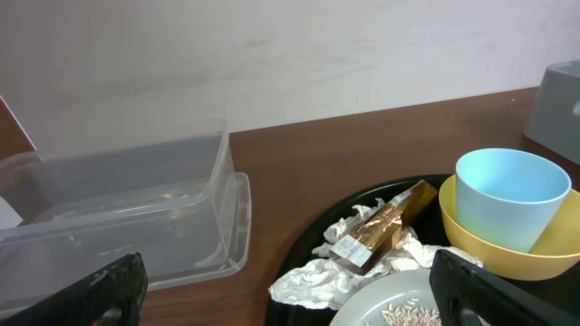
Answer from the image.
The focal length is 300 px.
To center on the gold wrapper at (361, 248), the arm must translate right.
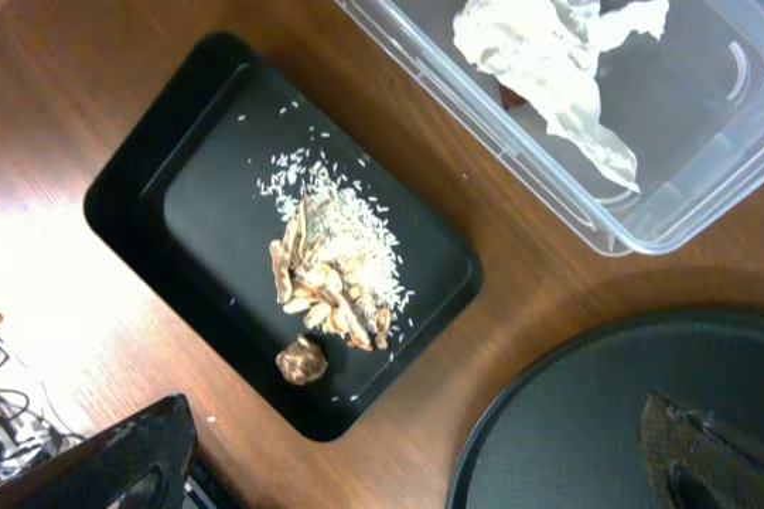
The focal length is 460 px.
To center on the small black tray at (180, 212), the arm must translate left.
